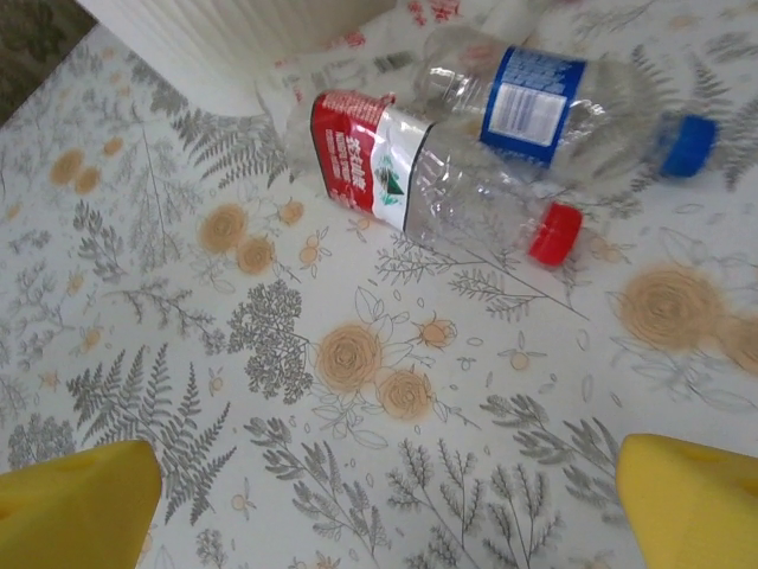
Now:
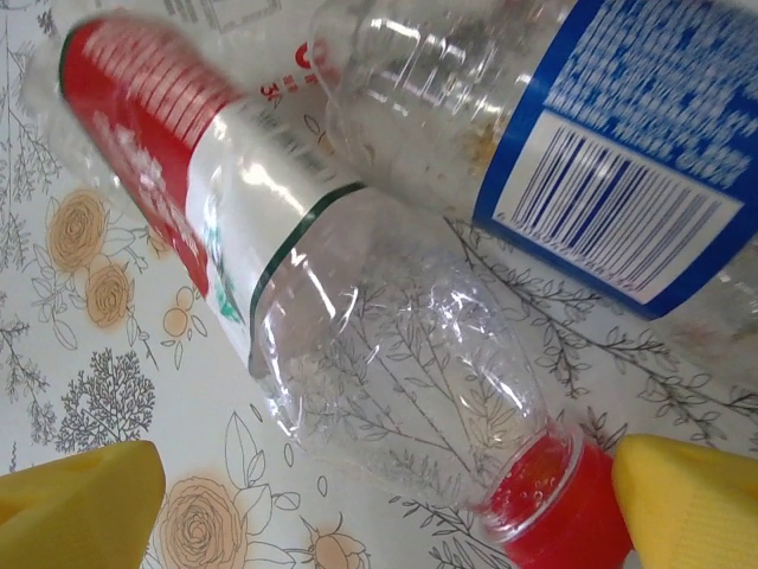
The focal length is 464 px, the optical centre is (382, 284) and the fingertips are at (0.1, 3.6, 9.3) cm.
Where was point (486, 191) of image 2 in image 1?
[486, 115]
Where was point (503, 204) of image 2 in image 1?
[493, 118]
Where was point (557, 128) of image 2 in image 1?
[508, 86]
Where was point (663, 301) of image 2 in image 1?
[553, 142]
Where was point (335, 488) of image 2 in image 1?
[428, 300]
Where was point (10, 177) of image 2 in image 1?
[160, 212]
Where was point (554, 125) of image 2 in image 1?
[507, 85]
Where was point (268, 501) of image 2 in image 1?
[389, 322]
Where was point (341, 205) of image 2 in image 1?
[433, 131]
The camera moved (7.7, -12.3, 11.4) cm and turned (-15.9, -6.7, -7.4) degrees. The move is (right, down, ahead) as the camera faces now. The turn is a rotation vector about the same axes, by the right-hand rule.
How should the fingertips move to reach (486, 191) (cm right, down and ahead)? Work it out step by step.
In image 1: (486, 115)
Lens distortion: small
Without the rotation = (486, 115) rotated by (15.9, 6.7, 7.4) degrees = (602, -40)
Disparity in y = -40 - 191 = -231 px
Pixels from centre = -40 - 284 = -324 px
Depth = (focal length · move down - pixels from centre · move ahead) / disparity = (464 · (-12.3) - (-324) · 11.4) / (-231) = (-5707.2 - (-3693.6)) / (-231) = -2013.6 / (-231) = 8.7 cm
Right of the camera = (x - centre x) · depth / focal length = (486 - 382) · 8.7 / 464 = 1.9 cm
Down from the camera = (y - centre y) · depth / focal length = (191 - 284) · 8.7 / 464 = -1.7 cm
Offset = (right, down, depth) - fingertips = (1.9, -1.7, 8.7) - (0.1, 3.6, 9.3) = (1.8, -5.3, -0.6) cm
Between the fingers? no
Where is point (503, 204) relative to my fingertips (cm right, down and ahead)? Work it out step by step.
In image 1: (493, 118)
Lens distortion: small
Without the rotation = (493, 118) rotated by (15.9, 6.7, 7.4) degrees = (610, -35)
Disparity in y = -35 - 204 = -239 px
Pixels from centre = -35 - 284 = -319 px
Depth = (focal length · move down - pixels from centre · move ahead) / disparity = (464 · (-12.3) - (-319) · 11.4) / (-239) = (-5707.2 - (-3636.6)) / (-239) = -2070.6 / (-239) = 8.7 cm
Right of the camera = (x - centre x) · depth / focal length = (503 - 382) · 8.7 / 464 = 2.3 cm
Down from the camera = (y - centre y) · depth / focal length = (204 - 284) · 8.7 / 464 = -1.5 cm
Offset = (right, down, depth) - fingertips = (2.3, -1.5, 8.7) - (0.1, 3.6, 9.3) = (2.2, -5.1, -0.6) cm
Between the fingers? no
